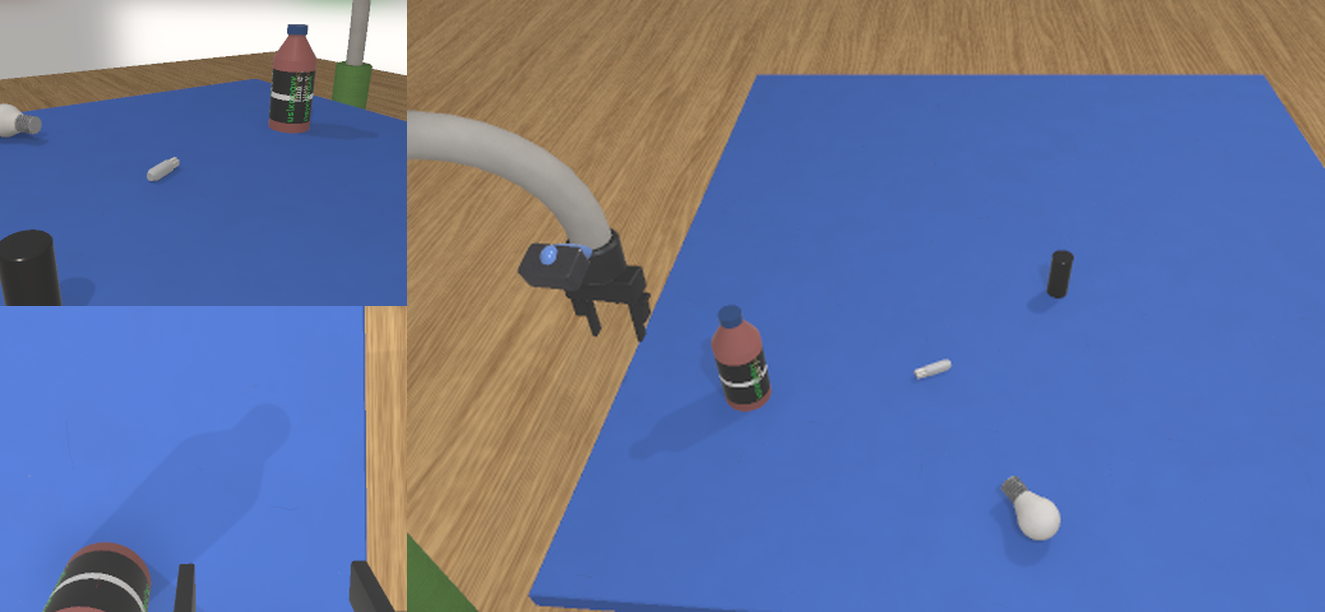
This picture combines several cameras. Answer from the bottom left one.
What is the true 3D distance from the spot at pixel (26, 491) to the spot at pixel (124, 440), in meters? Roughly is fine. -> 0.08
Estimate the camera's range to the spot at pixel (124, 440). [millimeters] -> 377
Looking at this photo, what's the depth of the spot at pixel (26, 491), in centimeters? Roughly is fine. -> 38
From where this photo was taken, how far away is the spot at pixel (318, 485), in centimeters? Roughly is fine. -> 39
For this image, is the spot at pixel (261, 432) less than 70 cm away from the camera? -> Yep.
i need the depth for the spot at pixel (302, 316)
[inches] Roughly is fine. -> 14
